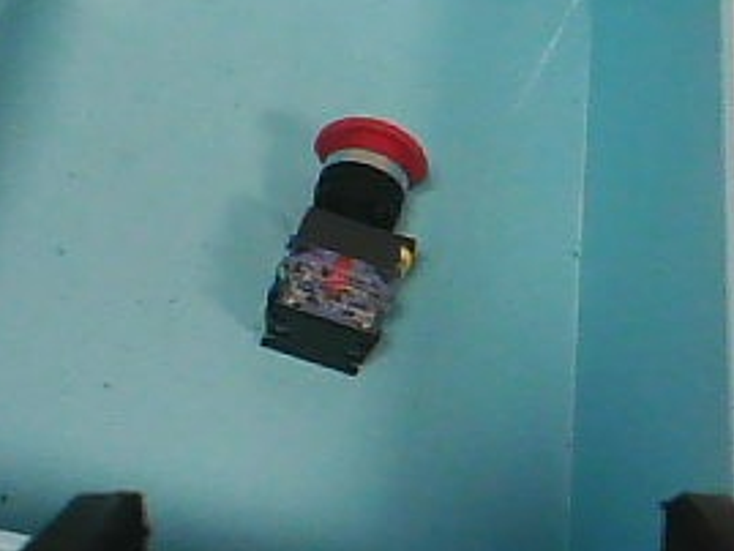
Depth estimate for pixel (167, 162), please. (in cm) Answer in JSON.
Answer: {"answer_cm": 44.7}
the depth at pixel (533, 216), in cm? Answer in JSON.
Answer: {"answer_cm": 47.7}
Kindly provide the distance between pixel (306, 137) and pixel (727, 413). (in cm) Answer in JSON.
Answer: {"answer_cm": 19.2}
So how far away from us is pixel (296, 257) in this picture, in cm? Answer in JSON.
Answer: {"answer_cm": 40.7}
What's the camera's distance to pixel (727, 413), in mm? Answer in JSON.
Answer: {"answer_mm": 335}
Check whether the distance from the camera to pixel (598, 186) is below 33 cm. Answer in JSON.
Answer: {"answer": false}
